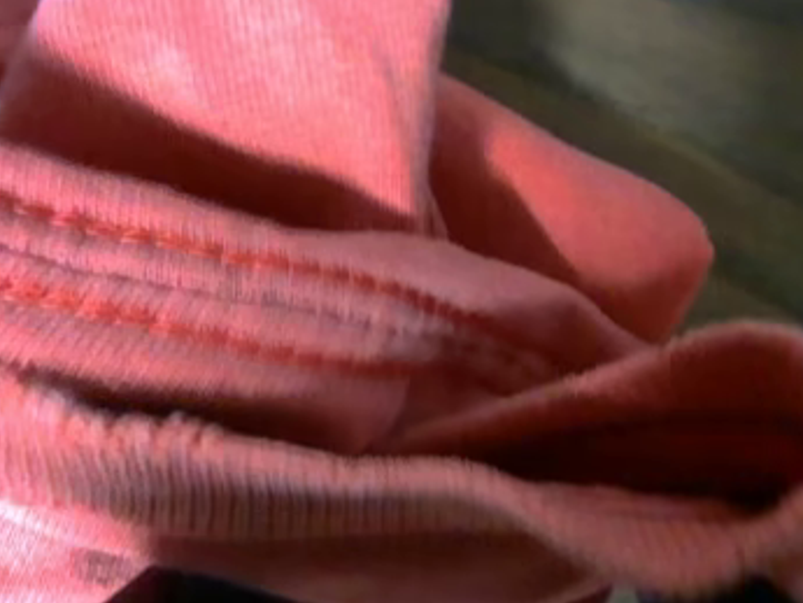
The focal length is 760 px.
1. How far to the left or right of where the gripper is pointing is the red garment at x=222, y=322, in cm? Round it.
About 2 cm to the left, I think.
